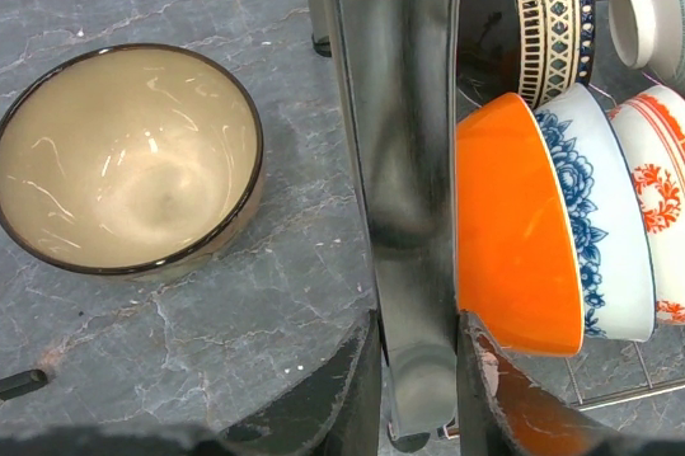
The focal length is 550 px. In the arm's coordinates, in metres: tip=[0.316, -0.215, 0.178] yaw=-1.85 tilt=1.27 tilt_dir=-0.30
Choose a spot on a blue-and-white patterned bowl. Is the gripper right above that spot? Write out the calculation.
Blue-and-white patterned bowl: pixel (577, 131)
Going straight down, the gripper lands at: (419, 325)
Gap right in the picture ≈ 0.062 m
Gap up in the picture ≈ 0.082 m
Picture right, in the arm's axes = (cos(yaw), sin(yaw)) = (cos(-1.85), sin(-1.85)) = (-0.276, -0.961)
Picture up, in the arm's axes = (-sin(yaw), cos(yaw)) = (0.961, -0.276)
Move = gap right * picture right + gap up * picture up = 0.062 * (-0.276, -0.961) + 0.082 * (0.961, -0.276) = (0.062, -0.082) m
Target = tip + move = (0.316, -0.215) + (0.062, -0.082) = (0.378, -0.297) m
Length of the move = sqrt(0.062^2 + (-0.082)^2) = 0.103 m
Lined up (within 0.02 m)? 0.103 >= 0.02, so no
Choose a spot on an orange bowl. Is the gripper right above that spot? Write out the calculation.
Orange bowl: pixel (517, 267)
Going straight down, the gripper lands at: (419, 325)
Gap right in the picture ≈ 0.037 m
Gap up in the picture ≈ 0.030 m
Picture right, in the arm's axes = (cos(yaw), sin(yaw)) = (cos(-1.85), sin(-1.85)) = (-0.276, -0.961)
Picture up, in the arm's axes = (-sin(yaw), cos(yaw)) = (0.961, -0.276)
Move = gap right * picture right + gap up * picture up = 0.037 * (-0.276, -0.961) + 0.030 * (0.961, -0.276) = (0.019, -0.044) m
Target = tip + move = (0.316, -0.215) + (0.019, -0.044) = (0.335, -0.259) m
Length of the move = sqrt(0.019^2 + (-0.044)^2) = 0.048 m
Lined up (within 0.02 m)? 0.048 >= 0.02, so no
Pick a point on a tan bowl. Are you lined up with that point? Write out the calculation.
Tan bowl: pixel (127, 147)
Going straight down, the gripper lands at: (419, 325)
Gap right in the picture ≈ -0.158 m
Gap up in the picture ≈ 0.138 m
Picture right, in the arm's axes = (cos(yaw), sin(yaw)) = (cos(-1.85), sin(-1.85)) = (-0.276, -0.961)
Picture up, in the arm's axes = (-sin(yaw), cos(yaw)) = (0.961, -0.276)
Move = gap right * picture right + gap up * picture up = -0.158 * (-0.276, -0.961) + 0.138 * (0.961, -0.276) = (0.176, 0.114) m
Target = tip + move = (0.316, -0.215) + (0.176, 0.114) = (0.492, -0.101) m
Length of the move = sqrt(0.176^2 + 0.114^2) = 0.210 m
Lined up (within 0.02 m)? 0.210 >= 0.02, so no
